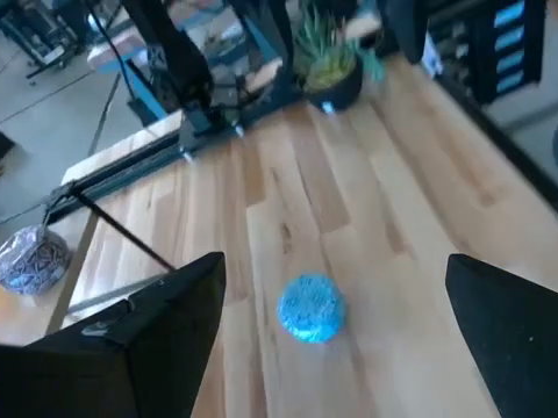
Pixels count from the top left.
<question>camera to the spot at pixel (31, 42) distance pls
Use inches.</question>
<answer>That's 204.9 inches.</answer>
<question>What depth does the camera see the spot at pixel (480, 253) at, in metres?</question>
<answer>About 0.353 metres.</answer>
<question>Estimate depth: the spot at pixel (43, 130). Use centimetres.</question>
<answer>About 396.2 centimetres.</answer>
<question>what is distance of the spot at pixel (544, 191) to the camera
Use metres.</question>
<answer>About 0.363 metres from the camera.</answer>
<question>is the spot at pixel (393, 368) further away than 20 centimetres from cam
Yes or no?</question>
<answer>yes</answer>
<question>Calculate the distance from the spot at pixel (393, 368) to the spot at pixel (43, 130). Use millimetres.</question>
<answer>About 4505 millimetres apart.</answer>
